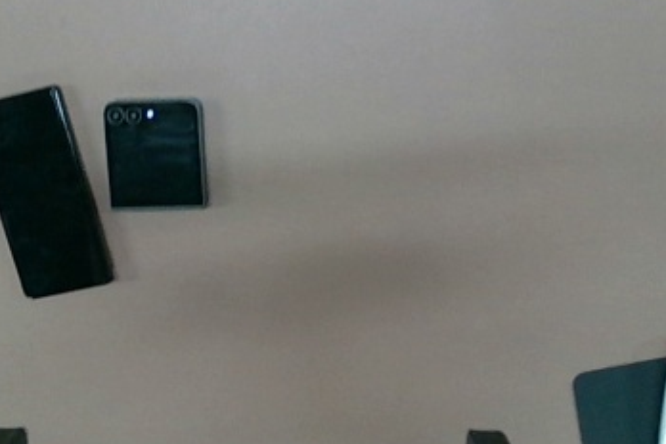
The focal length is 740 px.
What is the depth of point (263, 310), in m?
0.589
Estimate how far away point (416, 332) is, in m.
0.590
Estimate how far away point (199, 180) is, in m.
0.563
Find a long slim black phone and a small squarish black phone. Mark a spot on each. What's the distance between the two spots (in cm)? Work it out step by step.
Long slim black phone: at (23, 131), depth ~ 55.4 cm
Small squarish black phone: at (155, 134), depth ~ 55.6 cm
Gap across the image ~ 9.9 cm
Depth gap = 55.6 - 55.4 = 0.2 cm
Total distance = sqrt(gap across the image**2 + depth gap**2) = sqrt(9.9**2 + 0.2**2) = 9.9 cm
